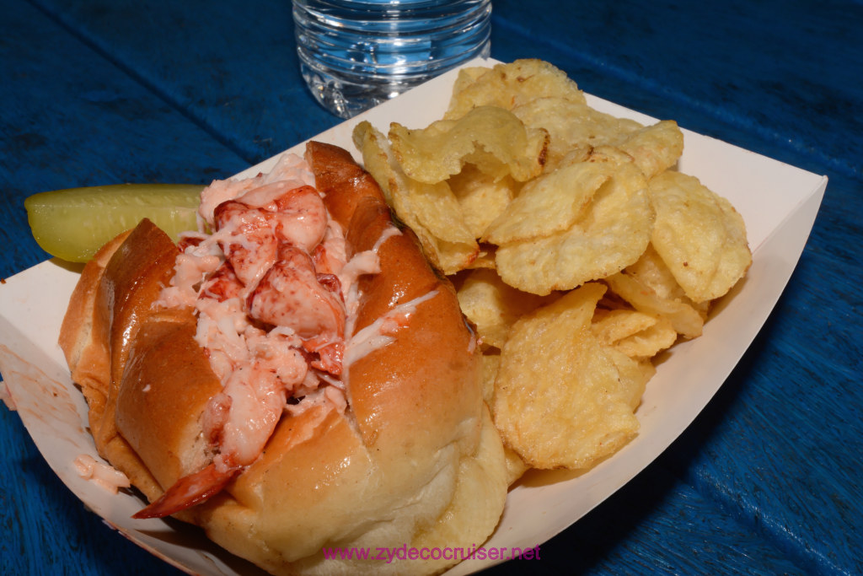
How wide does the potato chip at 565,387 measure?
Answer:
approximately 4.3 cm
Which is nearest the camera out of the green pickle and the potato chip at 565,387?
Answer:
the potato chip
